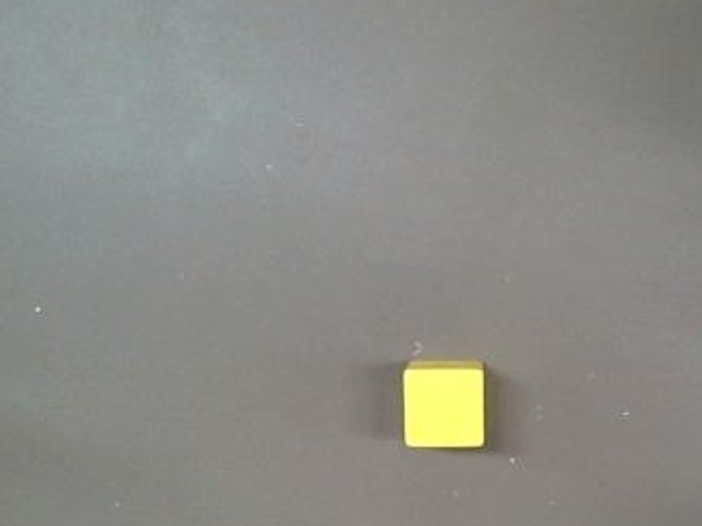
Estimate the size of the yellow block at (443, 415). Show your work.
Physical size ≈ 5.3 cm
Edges: (443, 362), (443, 447)
Size in pixels = 447 - 362 = 85 px
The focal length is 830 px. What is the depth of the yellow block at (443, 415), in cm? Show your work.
Distance = focal length × physical size / size in pixels = 830 × 5.3 / 85 = 51.8 cm
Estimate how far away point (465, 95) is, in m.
0.543
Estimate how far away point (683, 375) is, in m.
0.558
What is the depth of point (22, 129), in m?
0.557
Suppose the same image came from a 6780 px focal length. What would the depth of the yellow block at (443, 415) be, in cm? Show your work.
Distance = focal length × physical size / size in pixels = 6780 × 5.3 / 85 = 422.8 cm
